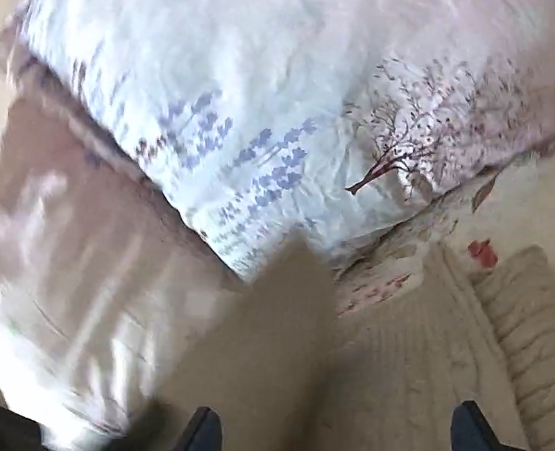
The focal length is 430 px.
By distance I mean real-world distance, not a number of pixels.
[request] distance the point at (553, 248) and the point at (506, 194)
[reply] roughly 62 mm
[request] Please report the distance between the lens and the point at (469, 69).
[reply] roughly 207 mm
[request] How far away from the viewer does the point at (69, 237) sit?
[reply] roughly 368 mm
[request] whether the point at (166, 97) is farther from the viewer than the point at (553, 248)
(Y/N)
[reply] Y
